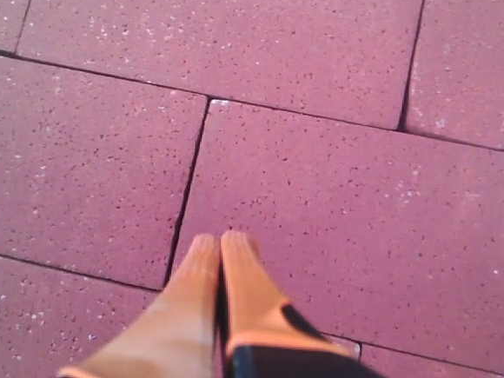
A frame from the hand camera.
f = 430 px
the brick at (74, 160) lateral displacement - Left 3.6in
fingertips to the brick at (74, 160) along approach axis - 5.7in
